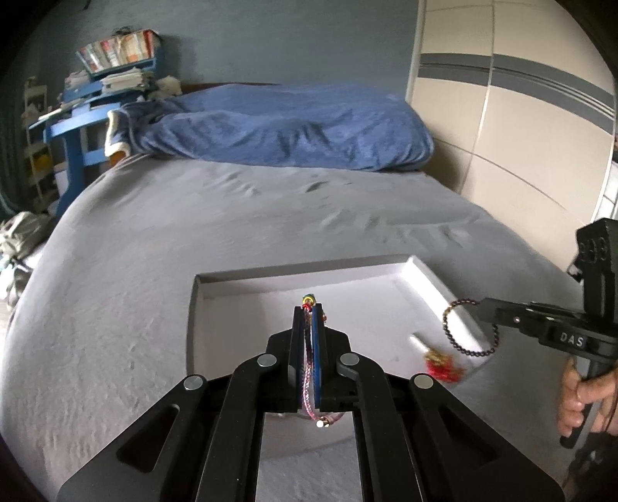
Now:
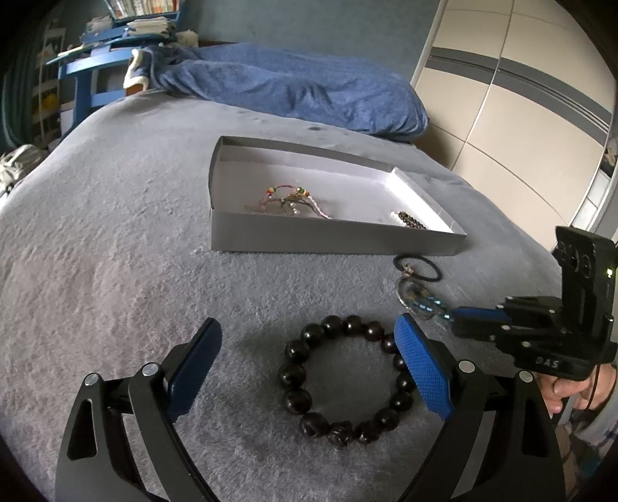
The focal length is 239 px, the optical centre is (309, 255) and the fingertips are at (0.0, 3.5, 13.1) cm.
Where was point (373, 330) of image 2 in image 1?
out of view
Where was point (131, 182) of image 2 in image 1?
[114, 350]
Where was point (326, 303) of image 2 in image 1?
out of view
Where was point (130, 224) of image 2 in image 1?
[129, 422]
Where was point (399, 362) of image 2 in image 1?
out of view
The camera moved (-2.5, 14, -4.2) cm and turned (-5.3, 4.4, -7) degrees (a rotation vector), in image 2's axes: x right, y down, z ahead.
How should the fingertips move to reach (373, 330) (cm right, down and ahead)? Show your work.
Match in image 1: out of view, so can't triangulate
Depth by eye ~ 14.4 cm
Right of the camera ~ 4.1 cm
Down from the camera ~ 4.8 cm
Offset = (right, down, depth) - fingertips = (4.1, 4.8, 14.4) - (0.0, 3.5, 13.1) = (4.1, 1.3, 1.3) cm
Between the fingers? maybe
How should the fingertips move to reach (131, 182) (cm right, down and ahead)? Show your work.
Match in image 1: (114, 350)
Lens distortion: too large to triangulate
Depth by eye ~ 20.5 cm
Right of the camera ~ -20.2 cm
Down from the camera ~ -8.3 cm
Offset = (right, down, depth) - fingertips = (-20.2, -8.3, 20.5) - (0.0, 3.5, 13.1) = (-20.2, -11.8, 7.4) cm
Between the fingers? no
